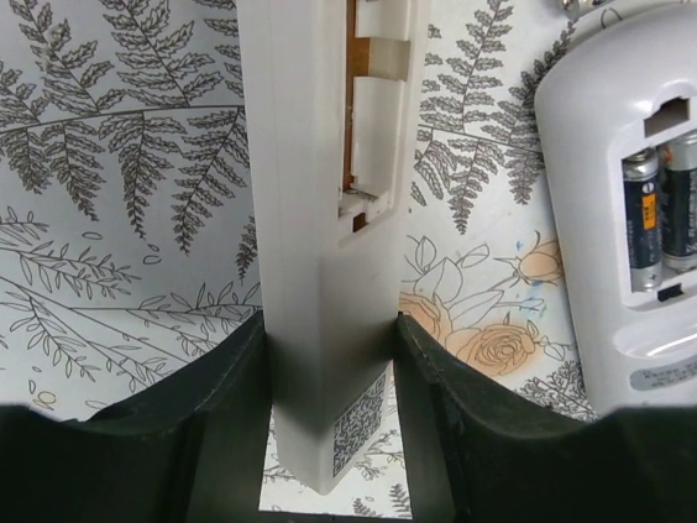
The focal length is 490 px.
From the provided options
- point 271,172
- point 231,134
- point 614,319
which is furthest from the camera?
point 614,319

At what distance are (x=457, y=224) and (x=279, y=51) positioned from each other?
78 millimetres

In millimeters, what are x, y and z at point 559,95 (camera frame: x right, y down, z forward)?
(50, -39, 115)

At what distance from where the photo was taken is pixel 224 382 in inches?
3.49

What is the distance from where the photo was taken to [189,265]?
5.56 inches

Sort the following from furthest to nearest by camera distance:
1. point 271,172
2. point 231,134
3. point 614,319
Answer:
point 614,319
point 231,134
point 271,172

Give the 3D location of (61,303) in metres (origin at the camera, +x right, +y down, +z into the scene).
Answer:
(-0.087, 0.013, 0.144)

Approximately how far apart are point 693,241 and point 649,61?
0.052m

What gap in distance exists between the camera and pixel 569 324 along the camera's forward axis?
6.76 inches

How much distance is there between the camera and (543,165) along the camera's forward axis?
136mm

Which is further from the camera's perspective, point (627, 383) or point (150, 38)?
point (627, 383)

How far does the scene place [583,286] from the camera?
0.145 metres

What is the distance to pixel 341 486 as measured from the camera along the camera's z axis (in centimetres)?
21.4

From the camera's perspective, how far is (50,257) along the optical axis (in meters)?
0.135

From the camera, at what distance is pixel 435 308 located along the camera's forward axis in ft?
0.527

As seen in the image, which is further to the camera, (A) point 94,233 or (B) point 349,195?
(A) point 94,233

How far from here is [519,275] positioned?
0.156 m

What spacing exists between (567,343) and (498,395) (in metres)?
0.106

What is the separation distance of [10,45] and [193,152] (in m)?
0.044

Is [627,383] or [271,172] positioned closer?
[271,172]

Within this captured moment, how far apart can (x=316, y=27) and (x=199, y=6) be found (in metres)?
0.040

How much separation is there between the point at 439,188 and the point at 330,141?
53 mm

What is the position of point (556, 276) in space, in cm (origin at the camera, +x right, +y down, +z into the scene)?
(6.8, 0.5, 15.8)
